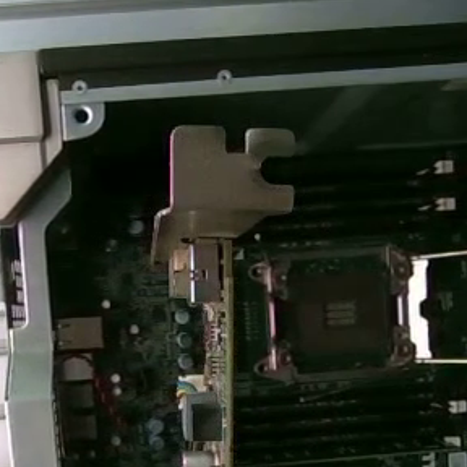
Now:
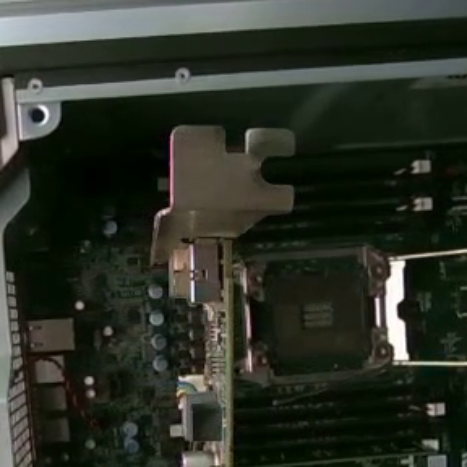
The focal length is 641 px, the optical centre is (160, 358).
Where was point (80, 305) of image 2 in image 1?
[106, 304]
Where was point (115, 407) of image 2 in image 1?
[140, 405]
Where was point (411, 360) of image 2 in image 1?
[433, 358]
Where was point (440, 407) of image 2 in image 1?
[462, 405]
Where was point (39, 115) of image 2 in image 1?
[83, 116]
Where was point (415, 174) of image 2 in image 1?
[439, 174]
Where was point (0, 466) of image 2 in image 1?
[44, 461]
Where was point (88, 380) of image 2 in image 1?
[114, 377]
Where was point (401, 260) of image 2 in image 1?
[424, 259]
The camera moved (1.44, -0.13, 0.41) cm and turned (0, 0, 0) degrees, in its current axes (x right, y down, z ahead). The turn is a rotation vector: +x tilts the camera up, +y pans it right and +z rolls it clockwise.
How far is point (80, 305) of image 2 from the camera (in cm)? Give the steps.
Same point in image 1: (106, 304)
Lens distortion: small
With the camera's turn undone = (106, 304) rotated by (0, 0, 0) degrees = (106, 304)
Parallax in x = 106 - 80 = 26 px
Pixels from centre = 106 - 160 = -54 px
Depth = (focal length * move right - pixels from centre * move ahead) / parallax = (641 * 1.44 - (-54) * 0.41) / 26 = (923.04 - (-22.14)) / 26 = 945.18 / 26 = 36.4 cm
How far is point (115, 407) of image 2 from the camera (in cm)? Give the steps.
Same point in image 1: (140, 405)
Lens distortion: small
With the camera's turn undone = (140, 405) rotated by (0, 0, 0) degrees = (140, 405)
Parallax in x = 140 - 115 = 25 px
Pixels from centre = 140 - 160 = -20 px
Depth = (focal length * move right - pixels from centre * move ahead) / parallax = (641 * 1.44 - (-20) * 0.41) / 25 = (923.04 - (-8.2)) / 25 = 931.24 / 25 = 37.2 cm
